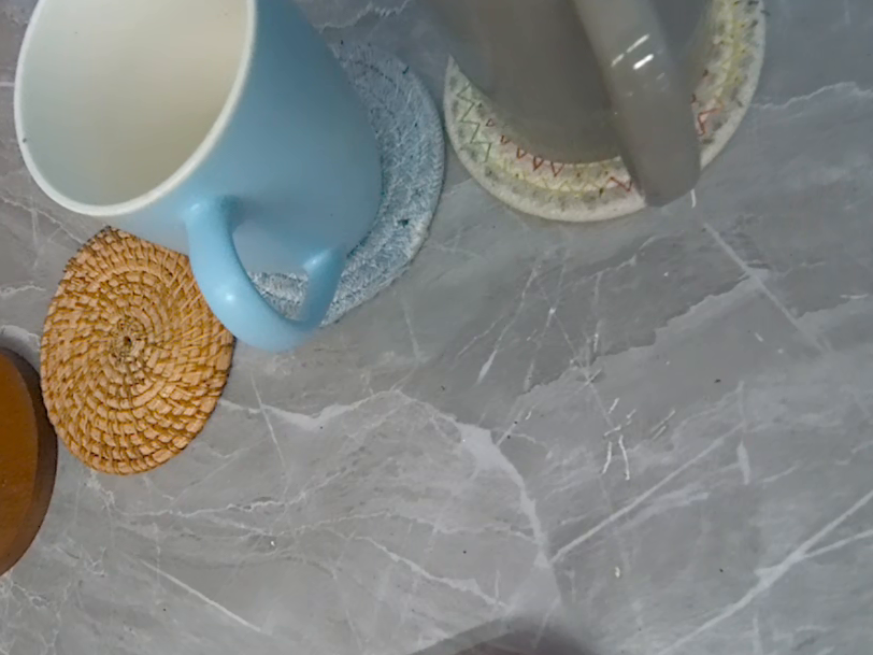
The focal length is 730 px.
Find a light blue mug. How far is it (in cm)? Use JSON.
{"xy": [185, 19], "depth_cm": 22.7}
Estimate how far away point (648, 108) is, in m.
0.147
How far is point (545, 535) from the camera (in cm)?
23.9
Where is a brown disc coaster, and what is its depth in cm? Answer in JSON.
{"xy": [134, 351], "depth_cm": 31.7}
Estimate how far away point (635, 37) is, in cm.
14.2
